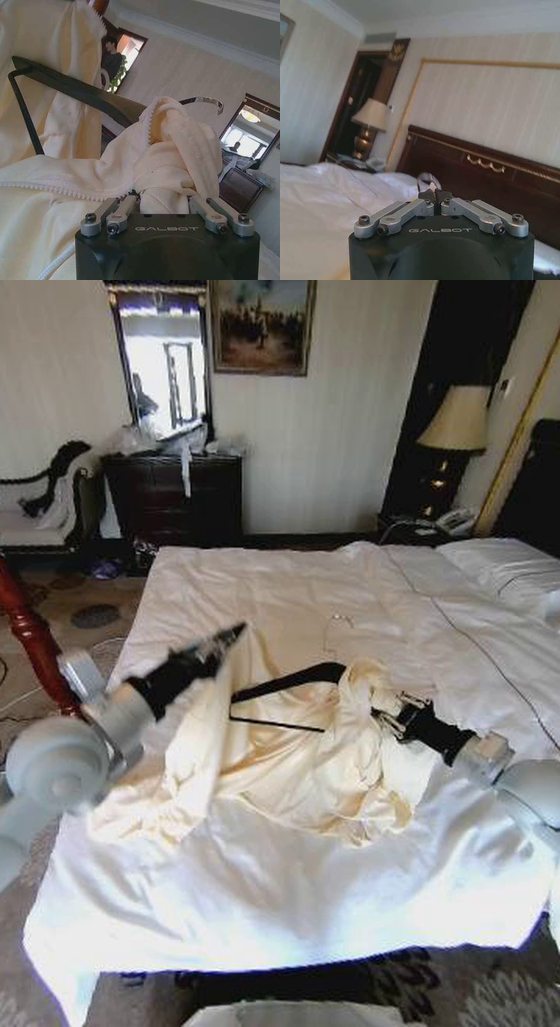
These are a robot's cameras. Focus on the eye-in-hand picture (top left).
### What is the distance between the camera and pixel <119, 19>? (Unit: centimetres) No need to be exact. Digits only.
531

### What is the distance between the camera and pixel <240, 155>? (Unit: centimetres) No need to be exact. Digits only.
297

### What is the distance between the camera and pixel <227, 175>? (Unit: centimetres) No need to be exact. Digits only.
295

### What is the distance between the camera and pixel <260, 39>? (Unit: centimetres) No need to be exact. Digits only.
301

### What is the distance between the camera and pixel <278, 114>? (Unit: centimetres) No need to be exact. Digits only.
315

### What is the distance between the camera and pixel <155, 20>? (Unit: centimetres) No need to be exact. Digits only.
462

